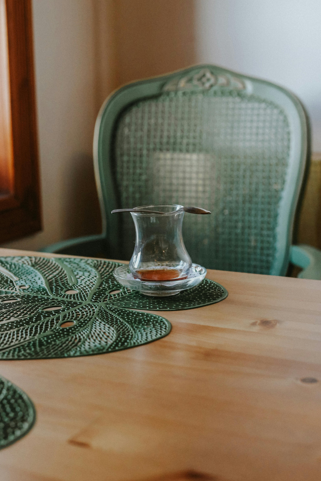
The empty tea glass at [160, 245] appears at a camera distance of 92 cm.
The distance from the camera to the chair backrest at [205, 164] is 148 cm.
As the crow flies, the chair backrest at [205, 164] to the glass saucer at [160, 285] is 64 cm.
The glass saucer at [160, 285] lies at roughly 89 cm from the camera.
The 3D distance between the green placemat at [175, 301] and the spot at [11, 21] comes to 79 cm.
